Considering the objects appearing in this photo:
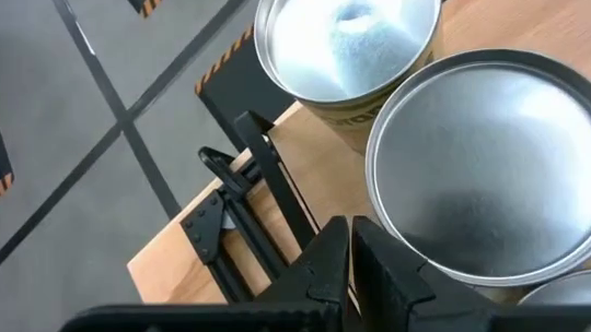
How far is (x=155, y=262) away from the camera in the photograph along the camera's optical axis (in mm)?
445

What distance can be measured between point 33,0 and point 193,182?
5.892ft

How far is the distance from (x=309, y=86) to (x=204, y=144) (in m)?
1.418

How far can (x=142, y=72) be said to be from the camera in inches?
68.55

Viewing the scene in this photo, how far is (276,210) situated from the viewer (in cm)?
38.9

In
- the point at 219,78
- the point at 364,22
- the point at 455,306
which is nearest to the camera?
the point at 455,306

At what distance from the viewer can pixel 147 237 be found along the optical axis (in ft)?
5.090

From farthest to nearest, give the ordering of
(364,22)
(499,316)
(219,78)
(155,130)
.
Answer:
(155,130) > (219,78) > (364,22) > (499,316)

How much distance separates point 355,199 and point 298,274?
14.6cm

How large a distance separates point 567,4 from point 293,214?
18.6cm

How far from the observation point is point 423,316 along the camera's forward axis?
0.051 m

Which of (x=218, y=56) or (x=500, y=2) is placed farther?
(x=218, y=56)

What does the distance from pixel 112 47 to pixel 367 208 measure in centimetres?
204.1

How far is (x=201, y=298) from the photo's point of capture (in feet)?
1.341

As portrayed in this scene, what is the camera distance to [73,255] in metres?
1.741

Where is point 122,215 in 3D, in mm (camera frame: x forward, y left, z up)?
(1641, 780, -225)

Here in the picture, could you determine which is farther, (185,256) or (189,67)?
(189,67)

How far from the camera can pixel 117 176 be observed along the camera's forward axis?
1.694 metres

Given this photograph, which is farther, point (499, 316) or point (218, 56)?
point (218, 56)

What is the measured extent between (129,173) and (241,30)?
0.820 metres

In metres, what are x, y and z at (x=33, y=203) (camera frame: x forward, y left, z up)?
(1.947, 1.384, -0.201)

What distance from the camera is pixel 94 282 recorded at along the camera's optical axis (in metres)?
1.650

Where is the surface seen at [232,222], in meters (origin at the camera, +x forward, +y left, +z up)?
(0.391, 0.068, -0.061)
